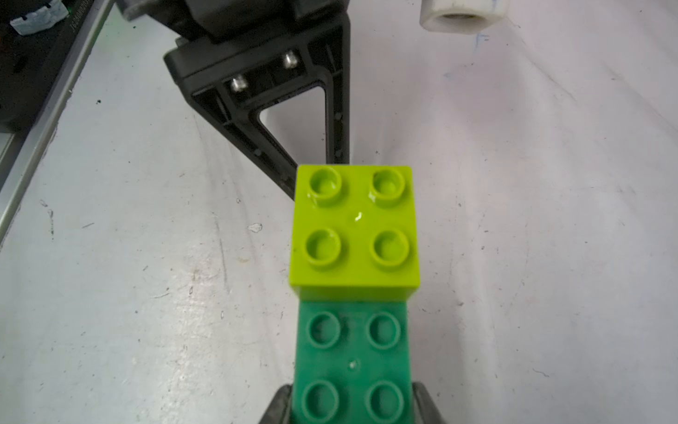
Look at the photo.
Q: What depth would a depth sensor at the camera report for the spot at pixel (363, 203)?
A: Approx. 3.2 in
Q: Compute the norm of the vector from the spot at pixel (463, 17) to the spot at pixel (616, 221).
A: Approx. 6.1 in
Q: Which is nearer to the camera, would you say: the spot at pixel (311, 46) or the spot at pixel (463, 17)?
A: The spot at pixel (311, 46)
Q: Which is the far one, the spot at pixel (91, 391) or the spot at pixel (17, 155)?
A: The spot at pixel (17, 155)
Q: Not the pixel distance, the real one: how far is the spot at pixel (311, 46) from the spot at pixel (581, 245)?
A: Approx. 7.3 in
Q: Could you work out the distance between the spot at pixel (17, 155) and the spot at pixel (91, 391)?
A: Approx. 5.5 in
